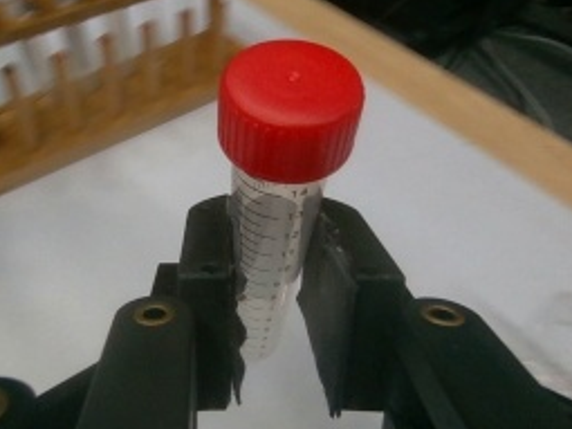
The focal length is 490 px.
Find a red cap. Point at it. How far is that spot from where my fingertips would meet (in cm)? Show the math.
Where the fingertips would meet: pixel (259, 241), depth ≈ 11.2 cm
Red cap: pixel (292, 86), depth ≈ 5.9 cm
Forward = object depth − fingertip depth = 5.9 − 11.2 = -5.3 cm
Right of the fingertips ≈ 0.0 cm
Down from the fingertips ≈ -2.2 cm
Straight-line distance = √(forward² + right² + down²) = √((-5.3)² + 0.0² + (-2.2)²) = 5.7 cm
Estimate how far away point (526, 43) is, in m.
1.69
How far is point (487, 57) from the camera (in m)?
1.62
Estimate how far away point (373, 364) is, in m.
0.08
